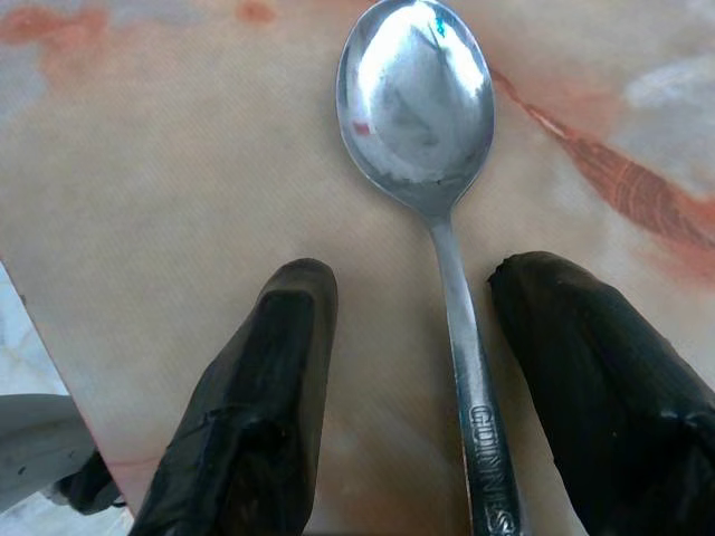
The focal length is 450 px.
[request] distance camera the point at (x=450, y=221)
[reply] Roughly 11.2 centimeters from the viewpoint.
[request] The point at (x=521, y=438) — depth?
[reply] Depth: 9.2 centimeters.
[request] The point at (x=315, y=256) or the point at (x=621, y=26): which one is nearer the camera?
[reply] Pretty sure it's the point at (x=315, y=256).
